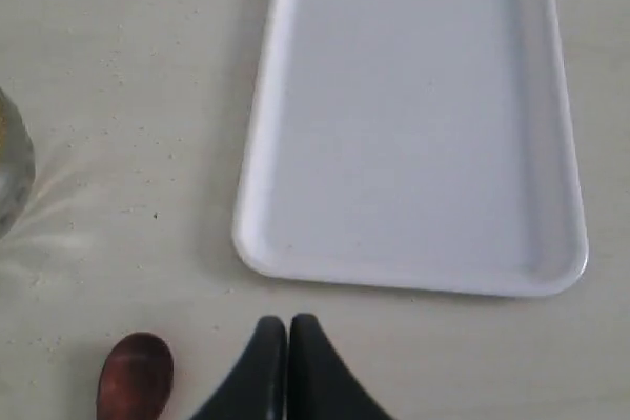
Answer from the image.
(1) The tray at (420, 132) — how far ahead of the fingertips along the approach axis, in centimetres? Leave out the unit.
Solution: 24.5
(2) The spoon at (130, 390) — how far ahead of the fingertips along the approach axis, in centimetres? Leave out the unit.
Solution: 12.1
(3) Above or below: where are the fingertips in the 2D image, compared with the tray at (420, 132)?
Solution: below
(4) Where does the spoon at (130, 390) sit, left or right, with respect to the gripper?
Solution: left
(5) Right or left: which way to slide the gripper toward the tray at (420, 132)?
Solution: right
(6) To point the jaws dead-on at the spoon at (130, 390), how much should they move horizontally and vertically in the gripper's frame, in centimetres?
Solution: left: 8.1, down: 10.7
